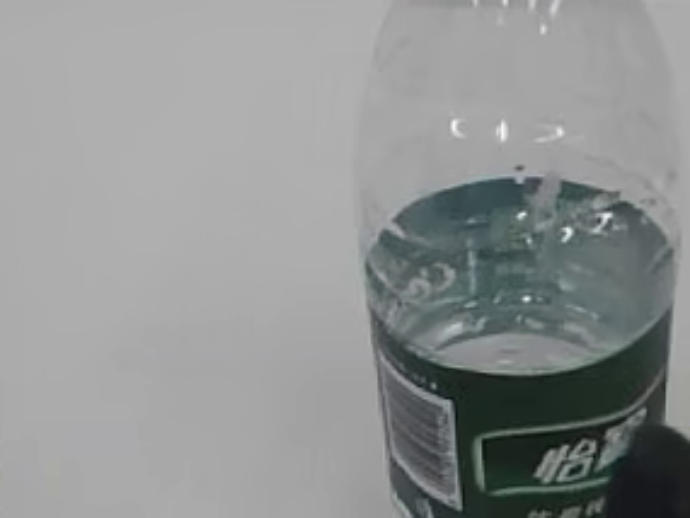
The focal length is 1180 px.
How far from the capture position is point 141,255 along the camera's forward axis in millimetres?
385

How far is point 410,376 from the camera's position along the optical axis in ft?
0.755

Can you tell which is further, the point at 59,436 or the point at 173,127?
the point at 173,127

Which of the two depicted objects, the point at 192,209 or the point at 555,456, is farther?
the point at 192,209

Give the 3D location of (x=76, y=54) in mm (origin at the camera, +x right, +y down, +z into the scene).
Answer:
(-115, -88, 503)

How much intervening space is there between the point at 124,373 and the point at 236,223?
7.5 cm

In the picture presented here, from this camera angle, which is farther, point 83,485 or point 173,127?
point 173,127

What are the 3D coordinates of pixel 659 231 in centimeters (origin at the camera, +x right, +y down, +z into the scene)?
(5.5, -0.5, 21.2)

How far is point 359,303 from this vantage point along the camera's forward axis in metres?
0.357

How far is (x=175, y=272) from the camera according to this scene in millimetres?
376

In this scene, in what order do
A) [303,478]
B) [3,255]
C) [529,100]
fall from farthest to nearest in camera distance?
[3,255] → [303,478] → [529,100]

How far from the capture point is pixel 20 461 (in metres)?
0.316

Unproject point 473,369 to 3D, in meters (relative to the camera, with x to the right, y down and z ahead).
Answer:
(0.023, 0.020, 0.219)

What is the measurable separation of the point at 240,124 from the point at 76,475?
0.571ft

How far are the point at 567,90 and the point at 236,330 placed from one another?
174 mm

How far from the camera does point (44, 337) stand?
0.356 meters

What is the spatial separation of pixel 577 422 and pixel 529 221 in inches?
1.66

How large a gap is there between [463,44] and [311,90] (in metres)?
0.264

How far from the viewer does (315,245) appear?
38.1 centimetres

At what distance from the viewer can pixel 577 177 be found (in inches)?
8.05

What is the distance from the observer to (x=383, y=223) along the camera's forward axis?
0.714ft

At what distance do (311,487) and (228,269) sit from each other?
0.314 ft

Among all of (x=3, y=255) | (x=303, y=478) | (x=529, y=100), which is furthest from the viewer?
(x=3, y=255)
